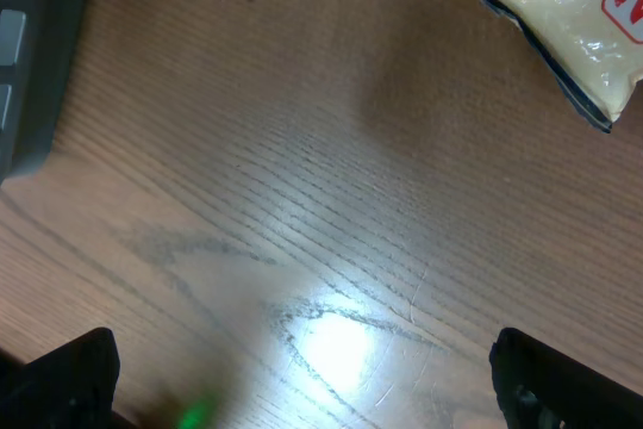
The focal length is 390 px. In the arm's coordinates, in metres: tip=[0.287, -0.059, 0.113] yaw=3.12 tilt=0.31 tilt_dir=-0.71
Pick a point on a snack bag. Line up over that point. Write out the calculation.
Snack bag: pixel (603, 41)
Spot straight below the gripper: (352, 220)
Error right in the image ≈ 0.086 m
Error up in the image ≈ 0.082 m
Image right, in the arm's axes = (cos(yaw), sin(yaw)) = (cos(3.12), sin(3.12)) = (-1.000, 0.022)
Image up, in the arm's axes = (-sin(yaw), cos(yaw)) = (-0.022, -1.000)
Move = error right × image right + error up × image up = 0.086 × (-1.000, 0.022) + 0.082 × (-0.022, -1.000) = (-0.088, -0.080) m
New position = tip + move = (0.287, -0.059) + (-0.088, -0.080) = (0.199, -0.139) m
Length of the move = √((-0.088)² + (-0.080)²) = 0.119 m
Lined up already (within 0.02 m)? 0.119 ≥ 0.02, so no
